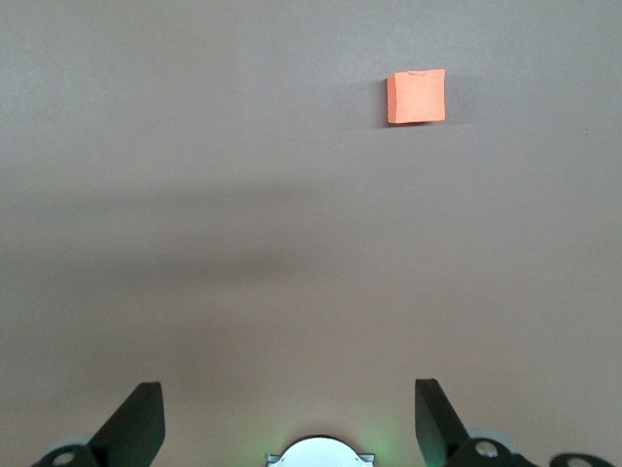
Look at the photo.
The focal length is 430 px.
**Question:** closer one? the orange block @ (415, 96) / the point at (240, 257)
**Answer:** The orange block @ (415, 96)

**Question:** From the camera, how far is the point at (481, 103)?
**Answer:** 57.6 cm

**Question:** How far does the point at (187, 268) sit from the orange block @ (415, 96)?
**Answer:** 41.1 cm

